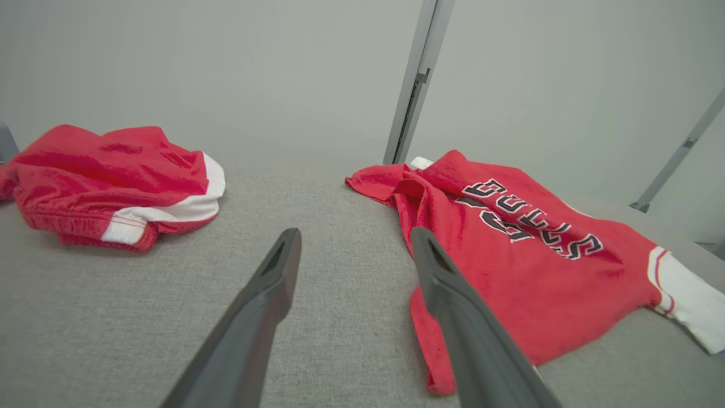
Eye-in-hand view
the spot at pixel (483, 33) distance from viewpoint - 25.9 in
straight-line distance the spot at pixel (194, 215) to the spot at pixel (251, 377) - 8.9 in
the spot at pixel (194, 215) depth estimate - 9.7 in
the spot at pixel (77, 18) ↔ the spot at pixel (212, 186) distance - 25.0 in
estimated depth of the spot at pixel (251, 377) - 2.4 in
